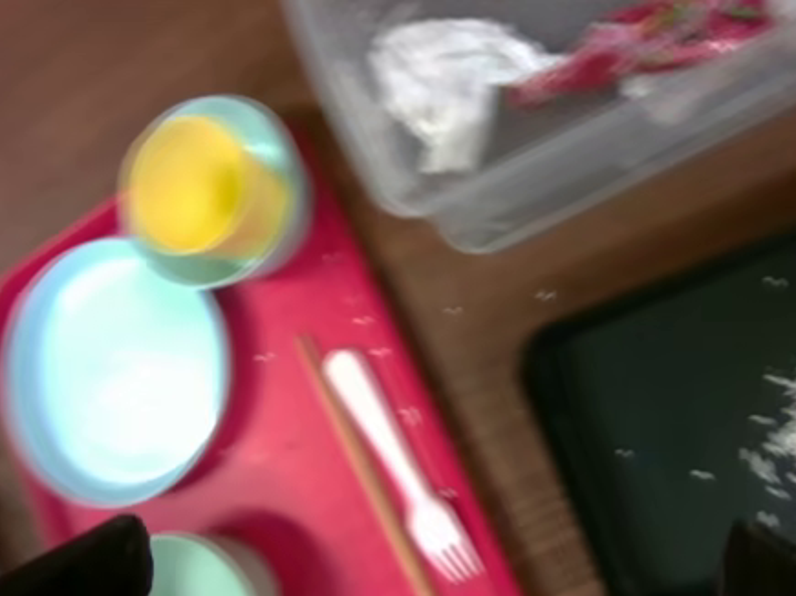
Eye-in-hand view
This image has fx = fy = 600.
how far in front of the tool tip is the red snack wrapper, along the approach
[A] 7.0 inches
[B] 16.7 inches
[C] 25.8 inches
[D] 10.8 inches
Answer: [D] 10.8 inches
I'm the arm. In my wrist camera, how far is the red snack wrapper above or below where I'm pointing?
[A] down by 3.2 inches
[B] up by 3.2 inches
Answer: [B] up by 3.2 inches
lateral offset of the red snack wrapper from the gripper fingers?
[A] left by 4.7 inches
[B] right by 4.7 inches
Answer: [B] right by 4.7 inches
